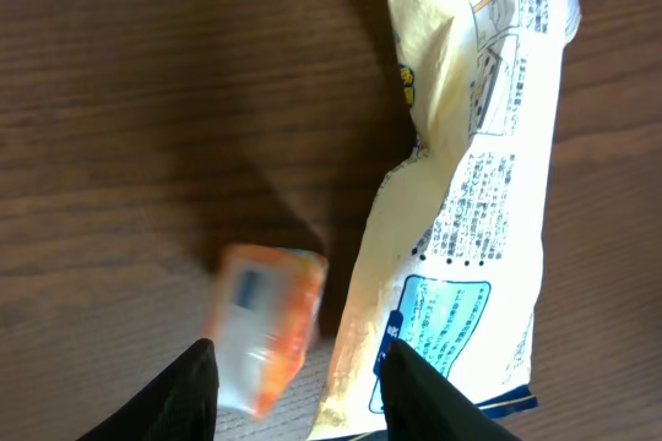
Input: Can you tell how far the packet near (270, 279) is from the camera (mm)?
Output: 158 mm
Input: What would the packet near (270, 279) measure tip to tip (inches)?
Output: 2.6 in
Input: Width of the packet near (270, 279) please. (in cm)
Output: 4.1 cm
